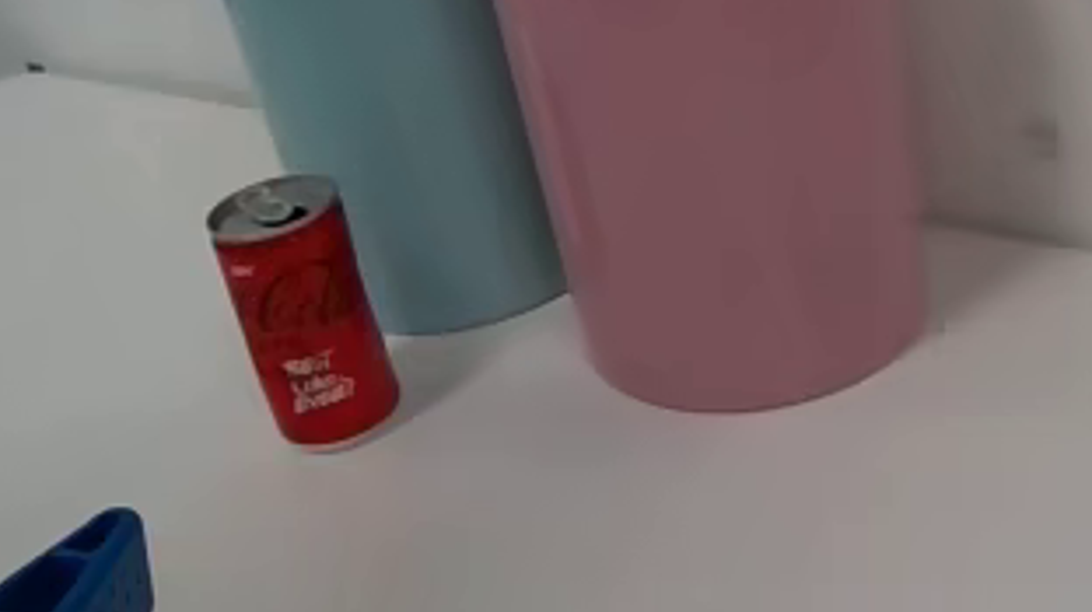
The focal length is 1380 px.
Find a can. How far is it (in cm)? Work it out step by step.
Position in the image: (306, 309)
Edge pixels: (265, 184), (344, 441)
Span in the image = √((344 − 265)² + (441 − 184)²) = 269 px
Physical span ≈ 10.9 cm
Depth = focal length × physical span ÷ span in the image = 1380 × 10.9 ÷ 269 = 55.9 cm
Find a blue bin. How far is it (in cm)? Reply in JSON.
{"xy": [390, 47], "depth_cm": 57.1}
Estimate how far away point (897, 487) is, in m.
0.480
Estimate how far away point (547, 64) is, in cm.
50.0
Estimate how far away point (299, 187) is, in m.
0.553
